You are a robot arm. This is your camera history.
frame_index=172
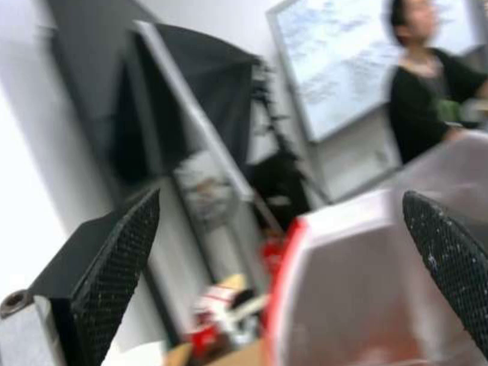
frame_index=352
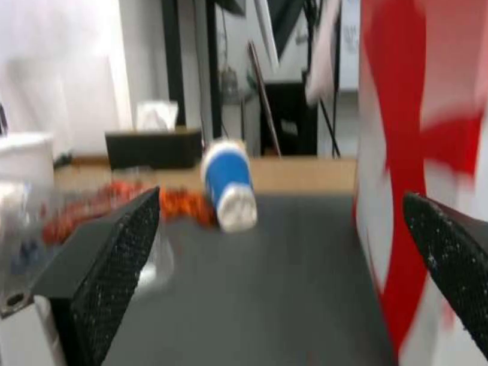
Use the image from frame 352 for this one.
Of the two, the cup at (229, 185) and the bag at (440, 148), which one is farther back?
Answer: the cup
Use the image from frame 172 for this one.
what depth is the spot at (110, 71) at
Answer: about 97 centimeters
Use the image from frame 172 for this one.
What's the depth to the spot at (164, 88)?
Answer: about 123 centimeters
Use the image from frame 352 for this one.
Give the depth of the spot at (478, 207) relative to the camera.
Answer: about 14 centimeters
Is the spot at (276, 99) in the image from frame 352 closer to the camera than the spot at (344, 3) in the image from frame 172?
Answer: no
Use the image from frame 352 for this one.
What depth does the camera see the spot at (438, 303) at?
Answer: about 16 centimeters
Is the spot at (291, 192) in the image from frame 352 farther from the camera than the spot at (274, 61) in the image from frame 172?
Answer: no
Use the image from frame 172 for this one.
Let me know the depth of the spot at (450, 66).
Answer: about 158 centimeters
